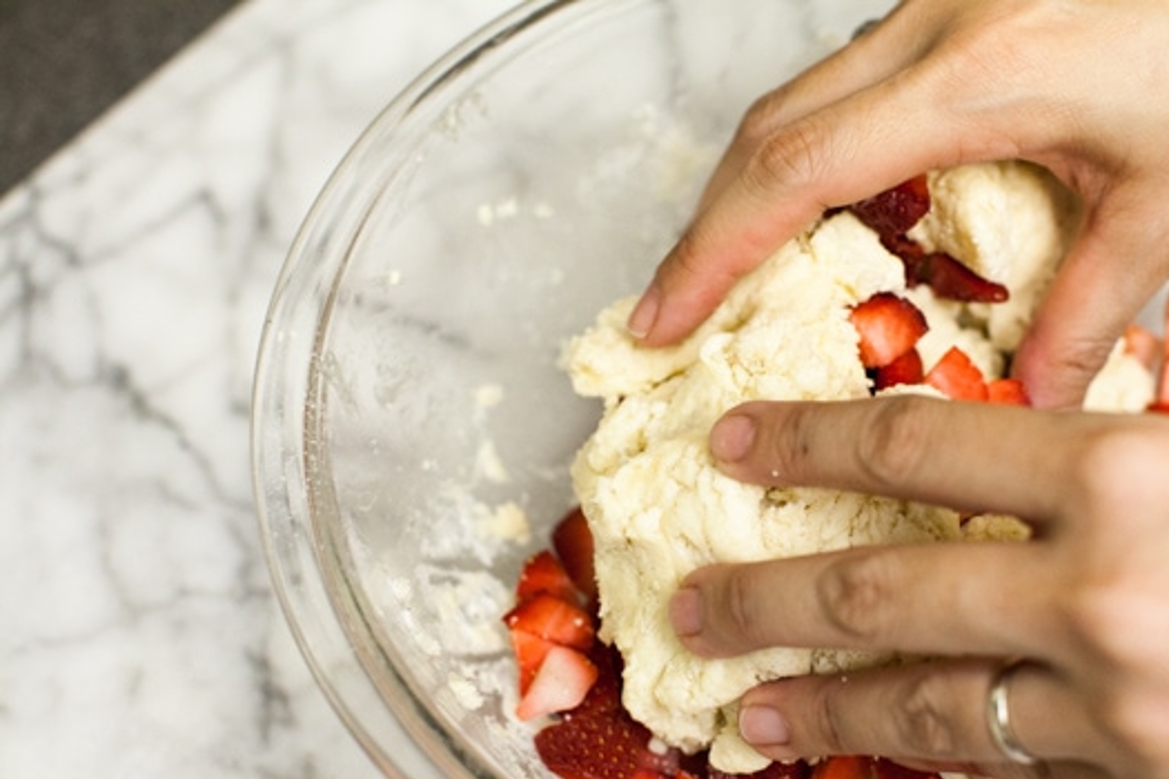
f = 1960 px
**Question:** How far is the surface at (188, 96) away from the silver ring @ (1003, 720)? Roughly is fine.
**Answer:** About 330 mm.

**Question:** Need the closer of the silver ring @ (1003, 720) and the surface at (386, 136) to the camera.
**Answer:** The silver ring @ (1003, 720).

**Question:** Which has the larger depth value, the surface at (749, 768) or the surface at (188, 96)?
**Answer:** The surface at (188, 96).

